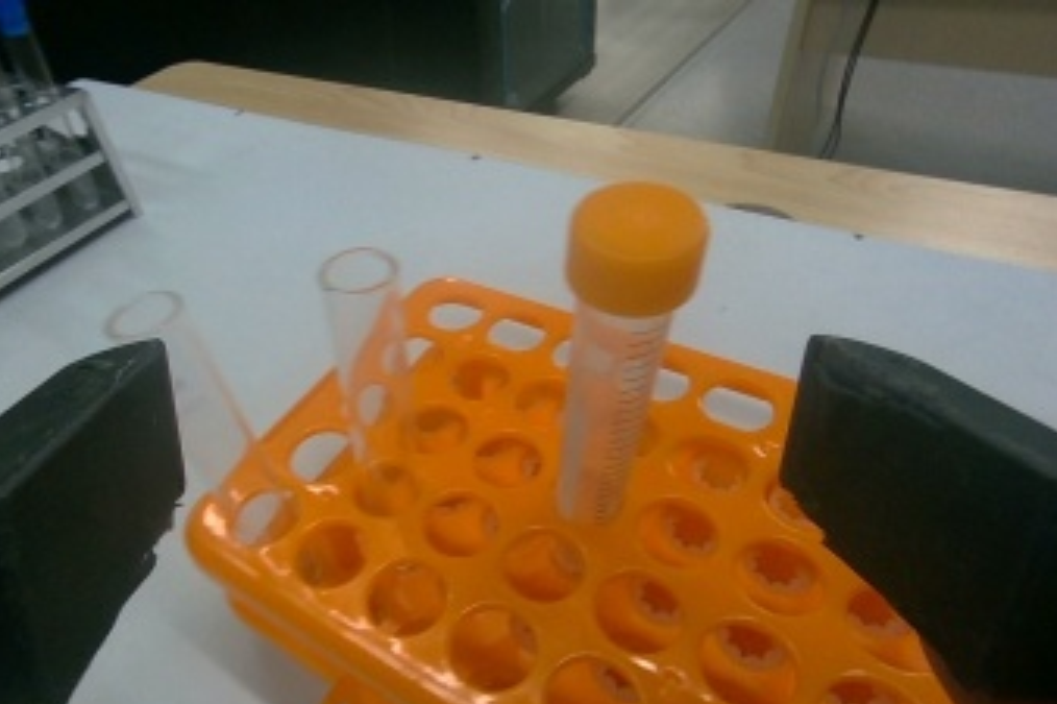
**Question:** Which edge of the photo, right or left, is the graduated tube @ (358, 273) nearer to?
**Answer:** Left.

**Question:** Sliding the orange-capped tube @ (639, 229) toward the graduated tube @ (358, 273)? Push it left or right, as the camera sees it?
**Answer:** Left.

